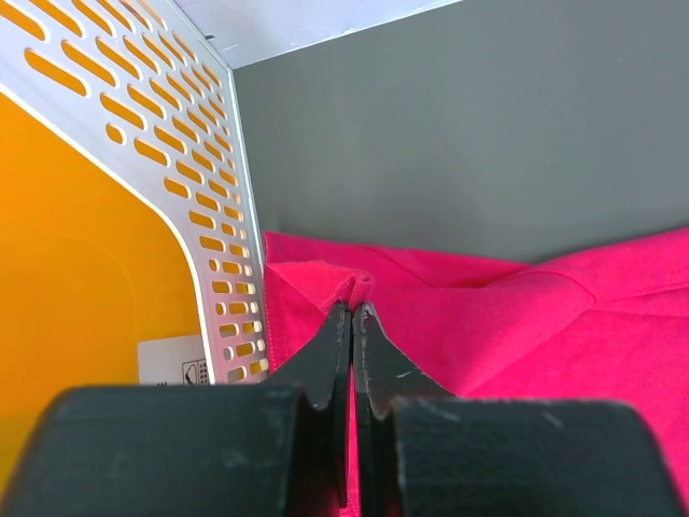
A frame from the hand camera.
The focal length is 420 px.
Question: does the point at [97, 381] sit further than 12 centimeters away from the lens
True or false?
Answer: true

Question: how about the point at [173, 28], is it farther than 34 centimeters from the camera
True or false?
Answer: false

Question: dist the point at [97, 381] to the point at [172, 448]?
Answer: Estimated: 20.6 centimeters.

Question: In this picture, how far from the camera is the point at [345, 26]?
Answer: I'd say 29.5 centimeters.

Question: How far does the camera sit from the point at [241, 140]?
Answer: The depth is 30.4 centimeters.

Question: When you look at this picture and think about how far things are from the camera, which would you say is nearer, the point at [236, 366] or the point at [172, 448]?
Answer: It's the point at [172, 448].

